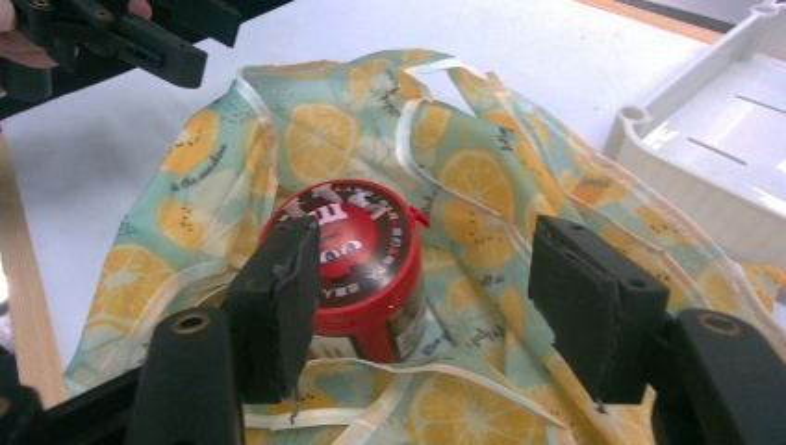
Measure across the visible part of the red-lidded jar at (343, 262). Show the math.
Physical size ≈ 7.2 cm
Edges: (342, 355), (345, 181)
Size in pixels = √((345 − 342)² + (355 − 181)²) = 174 px
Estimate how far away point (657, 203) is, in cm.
18.5
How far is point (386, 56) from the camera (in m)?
0.233
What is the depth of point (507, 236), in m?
0.184
